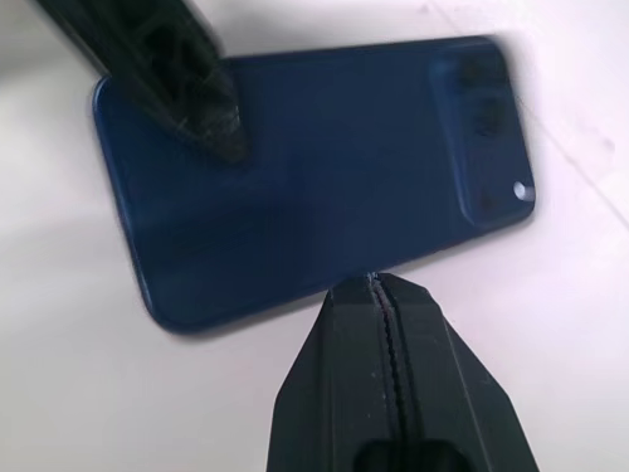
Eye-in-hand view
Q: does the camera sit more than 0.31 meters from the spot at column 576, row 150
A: No.
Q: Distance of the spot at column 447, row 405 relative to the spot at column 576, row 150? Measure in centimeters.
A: 20.1 centimeters.
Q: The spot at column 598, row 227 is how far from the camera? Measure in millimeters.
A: 199 millimeters.
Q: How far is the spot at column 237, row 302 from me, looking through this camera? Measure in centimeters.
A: 12.5 centimeters.
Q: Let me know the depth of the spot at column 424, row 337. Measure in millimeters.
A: 70 millimeters.
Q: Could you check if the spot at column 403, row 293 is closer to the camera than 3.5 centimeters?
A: No.
